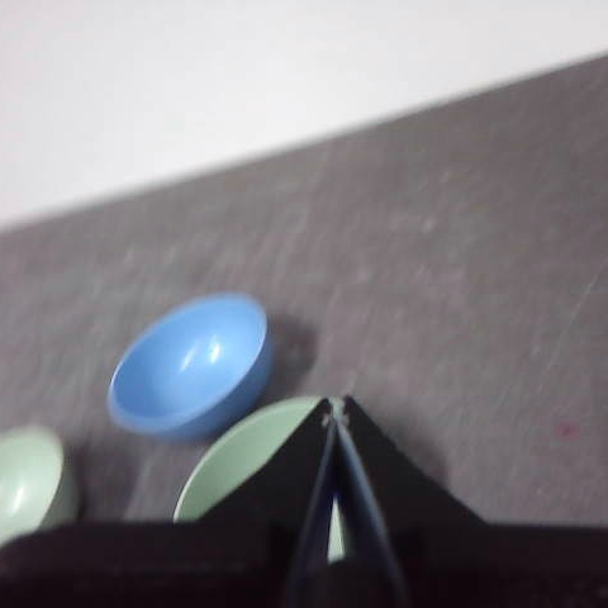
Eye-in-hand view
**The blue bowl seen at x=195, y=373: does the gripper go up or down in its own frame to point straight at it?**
down

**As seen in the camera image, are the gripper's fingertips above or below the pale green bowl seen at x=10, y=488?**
above

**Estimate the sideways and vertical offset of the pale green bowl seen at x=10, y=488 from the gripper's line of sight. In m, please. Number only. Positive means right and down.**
[-0.264, +0.237]

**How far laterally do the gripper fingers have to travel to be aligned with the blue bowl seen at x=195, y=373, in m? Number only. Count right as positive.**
-0.125

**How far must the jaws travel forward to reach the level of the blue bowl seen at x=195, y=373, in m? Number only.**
0.338

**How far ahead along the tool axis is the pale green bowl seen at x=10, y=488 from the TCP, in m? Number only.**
0.265

